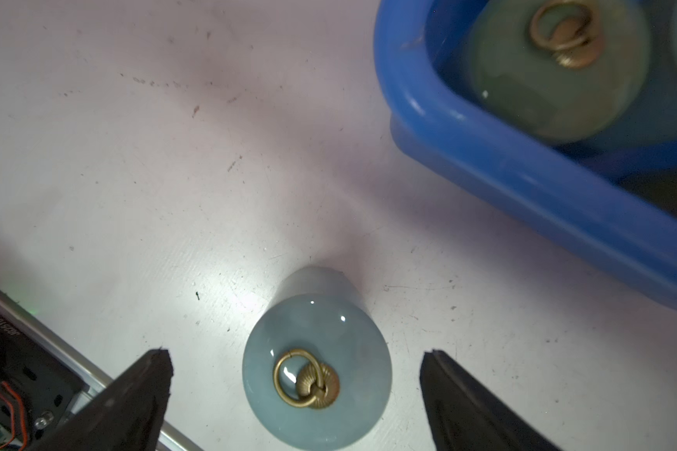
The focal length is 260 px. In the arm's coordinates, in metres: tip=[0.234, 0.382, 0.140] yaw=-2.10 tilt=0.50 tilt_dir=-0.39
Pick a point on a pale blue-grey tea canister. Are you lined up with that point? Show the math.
Pale blue-grey tea canister: at (316, 372)
Spot straight below the gripper: (308, 328)
Gap right in the picture ~ 0.004 m
Gap up in the picture ~ -0.017 m
Picture right, in the arm's axes = (cos(yaw), sin(yaw)) = (cos(-2.10), sin(-2.10)) = (-0.505, -0.863)
Picture up, in the arm's axes = (-sin(yaw), cos(yaw)) = (0.863, -0.505)
Move = gap right * picture right + gap up * picture up = 0.004 * (-0.505, -0.863) + (-0.017) * (0.863, -0.505) = (-0.017, 0.005) m
Target = tip + move = (0.234, 0.382) + (-0.017, 0.005) = (0.217, 0.387) m
Length of the move = sqrt((-0.017)**2 + 0.005**2) = 0.018 m
Lined up (within 0.02 m)? 0.018 < 0.02, so yes
